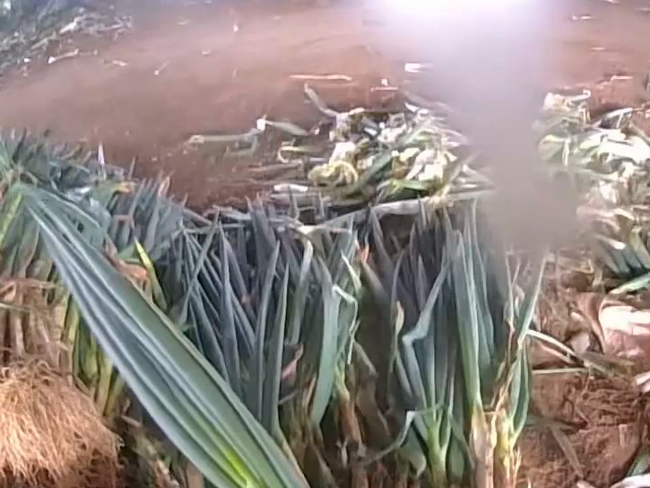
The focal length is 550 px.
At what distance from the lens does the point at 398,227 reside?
58.79 inches

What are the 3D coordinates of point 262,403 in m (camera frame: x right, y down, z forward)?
(-0.119, 0.278, 0.961)

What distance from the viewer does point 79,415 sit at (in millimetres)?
684

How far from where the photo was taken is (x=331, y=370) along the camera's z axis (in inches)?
40.62

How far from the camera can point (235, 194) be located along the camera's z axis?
181.0 cm

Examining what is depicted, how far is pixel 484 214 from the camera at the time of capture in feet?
4.987

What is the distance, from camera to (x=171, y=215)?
1.436 m

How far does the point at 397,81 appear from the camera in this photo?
2695 millimetres

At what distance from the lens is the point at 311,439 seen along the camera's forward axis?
0.920 m

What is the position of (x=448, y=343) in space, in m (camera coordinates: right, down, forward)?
(0.252, 0.204, 1.094)

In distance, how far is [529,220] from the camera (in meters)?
1.470
